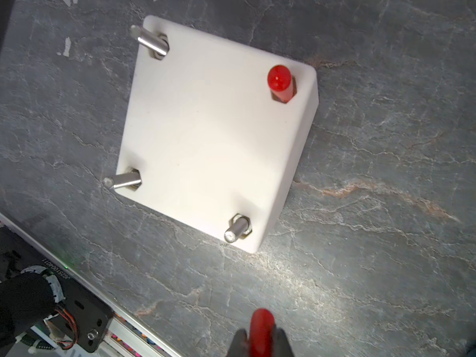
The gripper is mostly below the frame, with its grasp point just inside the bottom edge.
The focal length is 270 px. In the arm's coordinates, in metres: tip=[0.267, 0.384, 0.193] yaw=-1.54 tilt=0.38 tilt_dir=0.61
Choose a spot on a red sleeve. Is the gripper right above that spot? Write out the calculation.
Red sleeve: pixel (262, 346)
Where the gripper would land: (258, 347)
Gap right in the picture ≈ 0.002 m
Gap up in the picture ≈ 0.004 m
Picture right, in the arm's axes = (cos(yaw), sin(yaw)) = (cos(-1.54), sin(-1.54)) = (0.031, -1.000)
Picture up, in the arm's axes = (-sin(yaw), cos(yaw)) = (1.000, 0.031)
Move = gap right · picture right + gap up · picture up = 0.002 · (0.031, -1.000) + 0.004 · (1.000, 0.031) = (0.004, -0.002) m
Goal = tip + move = (0.267, 0.384) + (0.004, -0.002) = (0.271, 0.382) m
Length of the move = √(0.004² + (-0.002)²) = 0.004 m
Lined up (within 0.02 m)? 0.004 < 0.02, so yes
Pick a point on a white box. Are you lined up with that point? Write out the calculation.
White box: pixel (212, 137)
Where the gripper would land: (258, 347)
Gap right in the picture ≈ -0.044 m
Gap up in the picture ≈ 0.073 m
Picture right, in the arm's axes = (cos(yaw), sin(yaw)) = (cos(-1.54), sin(-1.54)) = (0.031, -1.000)
Picture up, in the arm's axes = (-sin(yaw), cos(yaw)) = (1.000, 0.031)
Move = gap right · picture right + gap up · picture up = -0.044 · (0.031, -1.000) + 0.073 · (1.000, 0.031) = (0.072, 0.046) m
Goal = tip + move = (0.267, 0.384) + (0.072, 0.046) = (0.339, 0.430) m
Length of the move = √(0.072² + 0.046²) = 0.085 m
Lined up (within 0.02 m)? 0.085 ≥ 0.02, so no
